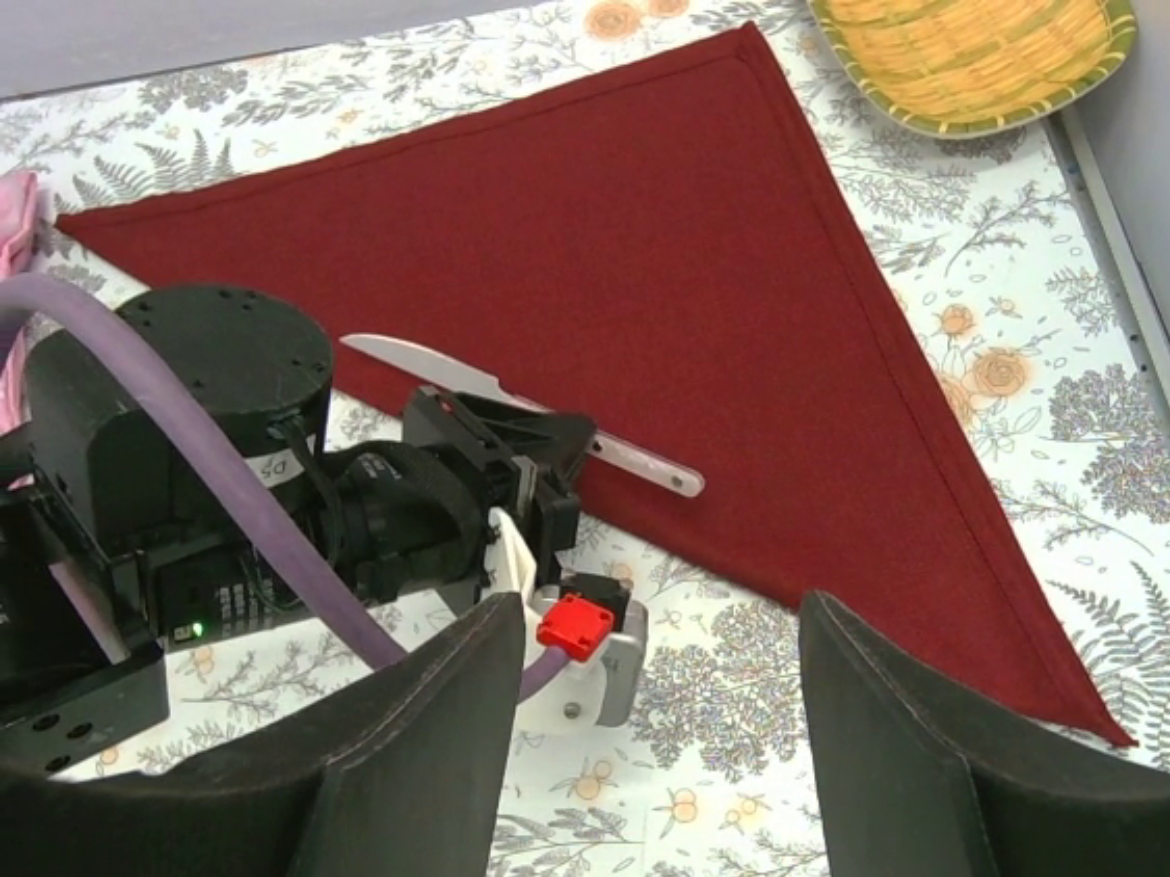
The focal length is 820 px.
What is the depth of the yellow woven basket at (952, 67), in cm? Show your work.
Physical span ≈ 15.1 cm
Edges: (846, 69), (1114, 69)
Apparent span = 1114 - 846 = 268 px
Distance from the camera = focal length · physical span / apparent span = 820 · 15.1 / 268 = 46.2 cm
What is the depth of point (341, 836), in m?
0.069
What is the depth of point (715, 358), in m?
0.460
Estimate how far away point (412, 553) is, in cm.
29.5
